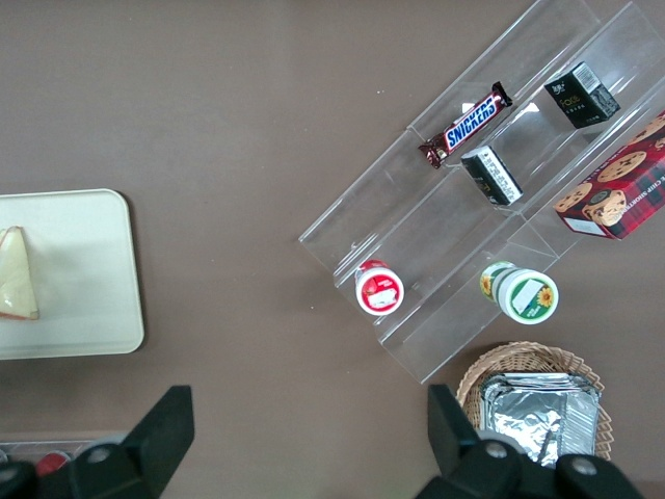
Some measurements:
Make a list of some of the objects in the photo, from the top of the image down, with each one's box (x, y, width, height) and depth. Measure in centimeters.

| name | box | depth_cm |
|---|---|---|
| clear plastic tray | [301, 1, 364, 382] | 62.0 |
| chocolate candy bar | [419, 82, 93, 86] | 51.7 |
| chocolate candy bar | [461, 147, 62, 59] | 42.7 |
| white red round container | [355, 260, 49, 56] | 42.9 |
| white green round container | [480, 261, 79, 63] | 39.0 |
| wicker basket | [457, 342, 157, 119] | 63.3 |

